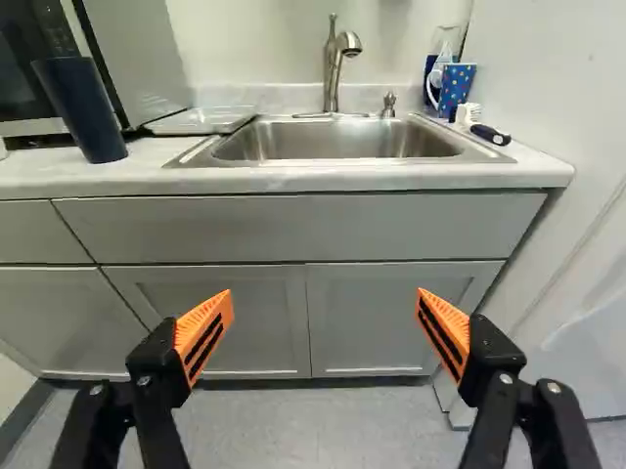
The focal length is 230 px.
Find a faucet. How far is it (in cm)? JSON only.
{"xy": [342, 44], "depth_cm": 54.2}
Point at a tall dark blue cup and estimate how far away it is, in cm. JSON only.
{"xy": [70, 80], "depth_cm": 34.5}
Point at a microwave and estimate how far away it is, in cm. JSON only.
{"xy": [127, 34], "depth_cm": 50.2}
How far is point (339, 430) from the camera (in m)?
0.747
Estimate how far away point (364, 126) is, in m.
0.750
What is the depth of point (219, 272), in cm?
51.1
